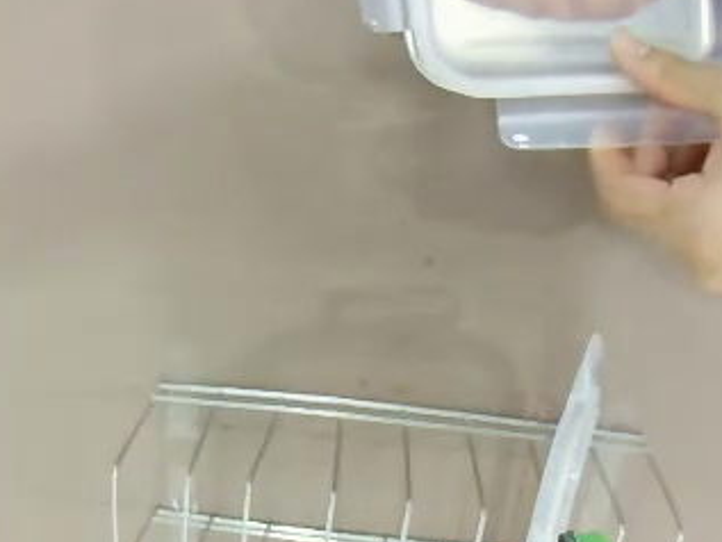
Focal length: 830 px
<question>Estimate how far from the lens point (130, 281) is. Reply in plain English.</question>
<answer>The camera is 487 millimetres from point (130, 281).</answer>
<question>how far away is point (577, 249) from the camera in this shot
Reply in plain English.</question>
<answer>461 millimetres.</answer>
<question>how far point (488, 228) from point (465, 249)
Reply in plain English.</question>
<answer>They're about 17 millimetres apart.</answer>
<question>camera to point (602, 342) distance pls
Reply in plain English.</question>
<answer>About 469 millimetres.</answer>
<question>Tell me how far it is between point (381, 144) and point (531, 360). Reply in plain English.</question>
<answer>152 millimetres</answer>
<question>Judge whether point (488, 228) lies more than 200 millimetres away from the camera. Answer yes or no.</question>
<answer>Yes.</answer>
